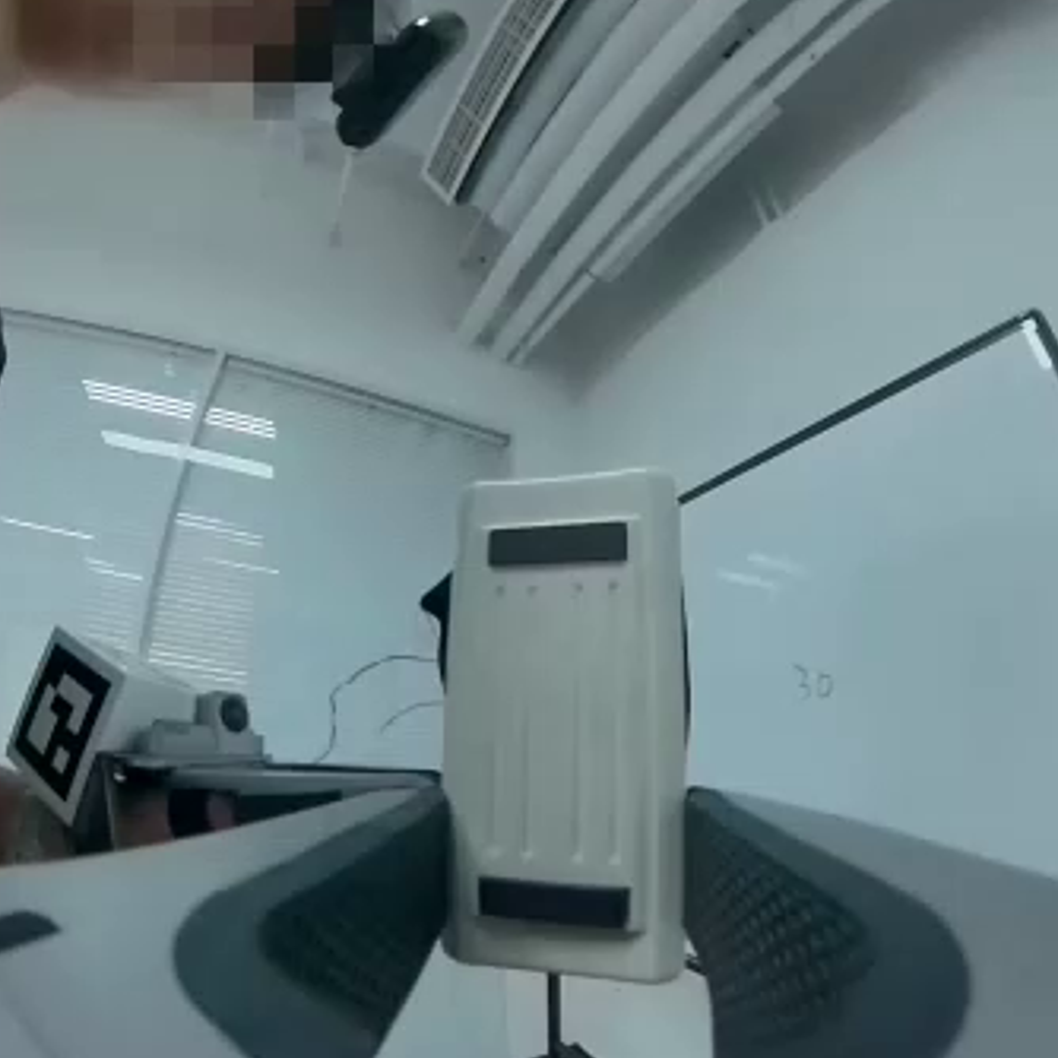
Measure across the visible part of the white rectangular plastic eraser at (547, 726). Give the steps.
Actual span: about 4.8 cm
Edge pixels: (448, 726), (682, 726)
Span in pixels = 682 - 448 = 234 px
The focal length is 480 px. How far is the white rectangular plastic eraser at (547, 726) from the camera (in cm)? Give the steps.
Depth = focal length * actual span / span in pixels = 480 * 4.8 / 234 = 9.8 cm
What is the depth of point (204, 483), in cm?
137.4
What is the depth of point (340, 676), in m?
1.44
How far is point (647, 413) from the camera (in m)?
1.76
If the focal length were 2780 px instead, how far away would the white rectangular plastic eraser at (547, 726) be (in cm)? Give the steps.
Depth = focal length * actual span / span in pixels = 2780 * 4.8 / 234 = 57.0 cm
